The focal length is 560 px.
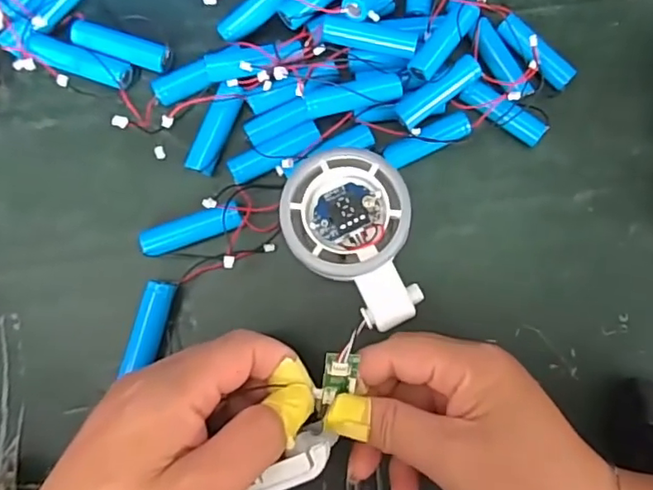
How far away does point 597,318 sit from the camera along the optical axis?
0.965 ft

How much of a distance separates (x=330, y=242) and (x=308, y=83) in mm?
93

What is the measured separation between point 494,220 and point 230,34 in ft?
0.577

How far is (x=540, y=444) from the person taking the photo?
0.228 m

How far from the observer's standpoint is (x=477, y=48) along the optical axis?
0.293m

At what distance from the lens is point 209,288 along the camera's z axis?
0.310 metres

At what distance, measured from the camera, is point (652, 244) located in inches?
11.52

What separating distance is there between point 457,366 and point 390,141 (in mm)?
124

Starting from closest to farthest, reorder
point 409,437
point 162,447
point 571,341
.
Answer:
point 162,447 < point 409,437 < point 571,341

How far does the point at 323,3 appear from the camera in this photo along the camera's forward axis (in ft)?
0.967

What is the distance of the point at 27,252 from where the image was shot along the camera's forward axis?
0.310m

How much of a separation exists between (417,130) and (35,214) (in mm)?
201

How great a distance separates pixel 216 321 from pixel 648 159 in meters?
0.252

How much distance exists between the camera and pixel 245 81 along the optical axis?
299mm

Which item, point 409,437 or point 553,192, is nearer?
point 409,437

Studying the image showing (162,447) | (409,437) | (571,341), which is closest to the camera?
(162,447)

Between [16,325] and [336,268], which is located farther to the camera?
[16,325]

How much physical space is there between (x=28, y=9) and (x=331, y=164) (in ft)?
0.599

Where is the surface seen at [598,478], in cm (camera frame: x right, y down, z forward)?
(11.1, 9.5, 22.6)

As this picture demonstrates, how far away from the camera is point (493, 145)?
0.304 meters

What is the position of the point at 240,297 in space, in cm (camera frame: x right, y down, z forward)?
(-4.3, 2.7, 31.1)

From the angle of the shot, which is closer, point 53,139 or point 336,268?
point 336,268

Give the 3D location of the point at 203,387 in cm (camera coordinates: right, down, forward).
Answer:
(-4.5, 5.4, 23.1)
